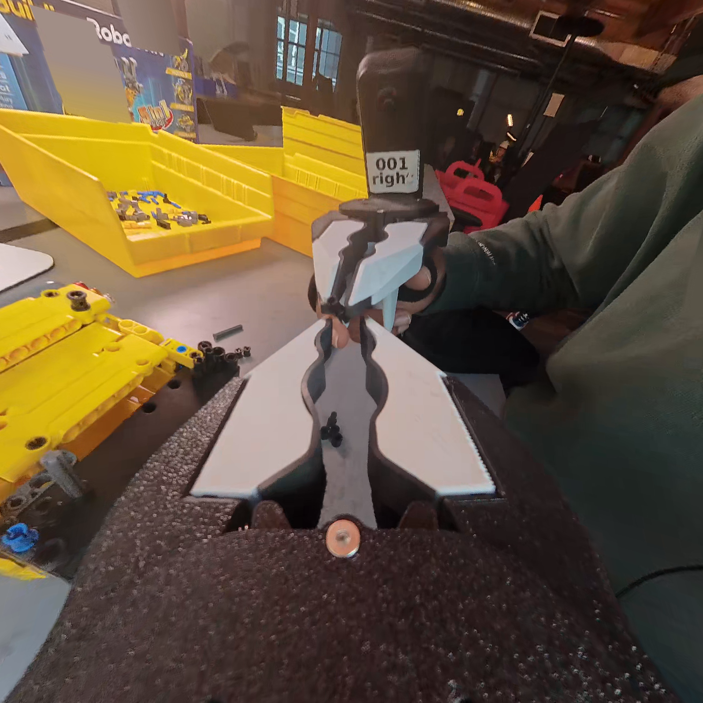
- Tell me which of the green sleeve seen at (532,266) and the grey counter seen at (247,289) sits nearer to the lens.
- The green sleeve, I think.
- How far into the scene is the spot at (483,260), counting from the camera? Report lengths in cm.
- It's 29.1cm away.
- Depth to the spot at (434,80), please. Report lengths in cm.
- The depth is 448.7cm.
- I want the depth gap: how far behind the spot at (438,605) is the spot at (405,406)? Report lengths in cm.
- The spot at (405,406) is farther by 4.1cm.
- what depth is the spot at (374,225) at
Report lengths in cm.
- I'd estimate 20.9cm.
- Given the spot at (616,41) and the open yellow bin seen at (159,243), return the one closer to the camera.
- It looks like the open yellow bin seen at (159,243) is nearer.
